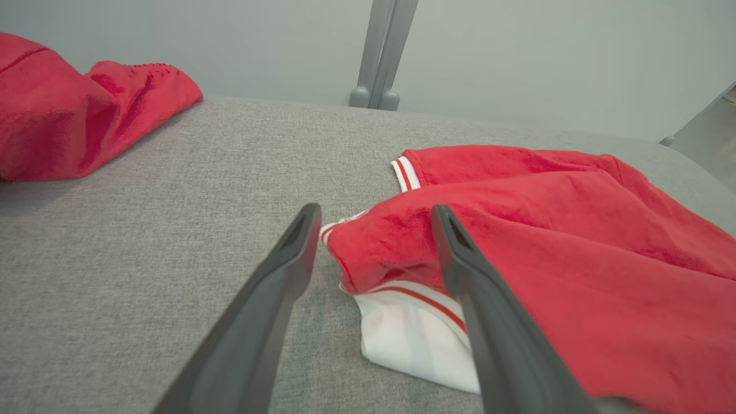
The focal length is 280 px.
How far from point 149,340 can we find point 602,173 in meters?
0.318

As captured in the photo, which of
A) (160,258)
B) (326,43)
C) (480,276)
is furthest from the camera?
(326,43)

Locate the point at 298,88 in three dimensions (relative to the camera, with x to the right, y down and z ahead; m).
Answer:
(-0.137, -0.218, 0.552)

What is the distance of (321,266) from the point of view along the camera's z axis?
0.160 metres

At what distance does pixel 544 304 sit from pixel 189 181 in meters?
0.214

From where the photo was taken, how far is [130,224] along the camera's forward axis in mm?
153

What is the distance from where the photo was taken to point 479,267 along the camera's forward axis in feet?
0.249

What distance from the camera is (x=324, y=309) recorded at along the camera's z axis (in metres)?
0.145

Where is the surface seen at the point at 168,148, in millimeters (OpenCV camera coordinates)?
(-142, -36, 197)

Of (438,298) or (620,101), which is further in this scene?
(620,101)

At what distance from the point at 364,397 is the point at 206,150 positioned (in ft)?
0.616

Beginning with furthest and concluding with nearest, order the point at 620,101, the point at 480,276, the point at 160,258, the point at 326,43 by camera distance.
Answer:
the point at 620,101 > the point at 326,43 > the point at 160,258 > the point at 480,276

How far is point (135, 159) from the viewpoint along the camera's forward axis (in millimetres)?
184

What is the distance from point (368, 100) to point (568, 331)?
540 mm

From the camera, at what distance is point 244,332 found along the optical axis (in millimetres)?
61

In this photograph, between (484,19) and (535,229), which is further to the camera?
(484,19)

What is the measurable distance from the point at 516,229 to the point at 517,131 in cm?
26.3

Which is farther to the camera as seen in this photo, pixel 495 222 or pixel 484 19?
pixel 484 19

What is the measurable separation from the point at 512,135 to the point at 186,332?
354 millimetres

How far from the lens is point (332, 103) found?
1.923ft

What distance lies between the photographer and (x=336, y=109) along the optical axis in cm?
29.5

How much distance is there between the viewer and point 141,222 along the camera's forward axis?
155 millimetres

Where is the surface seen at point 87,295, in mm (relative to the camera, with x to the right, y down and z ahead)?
(-133, 46, 126)
